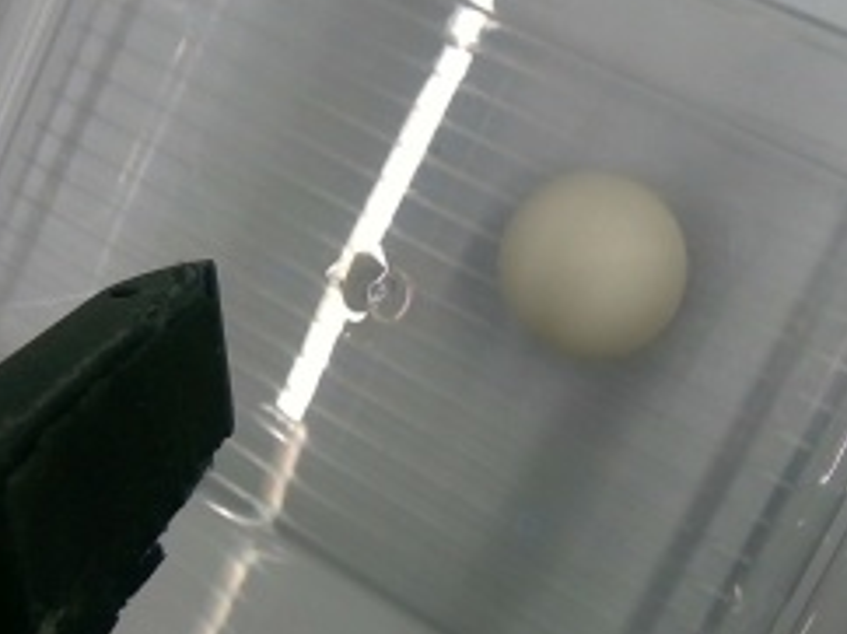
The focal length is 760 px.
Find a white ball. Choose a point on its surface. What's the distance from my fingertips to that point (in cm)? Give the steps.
Where the fingertips would meet: pixel (601, 282), depth ≈ 11.2 cm
White ball: pixel (589, 243), depth ≈ 16.9 cm
Ahead = object depth - fingertip depth = 16.9 - 11.2 = 5.7 cm
Right of the fingertips ≈ 0.3 cm
Down from the fingertips ≈ -0.5 cm
Straight-line distance = sqrt(ahead^2 + right^2 + down^2) = sqrt(5.7^2 + 0.3^2 + (-0.5)^2) = 5.7 cm
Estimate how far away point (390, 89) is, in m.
0.20
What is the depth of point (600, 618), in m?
0.19
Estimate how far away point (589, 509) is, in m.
0.19
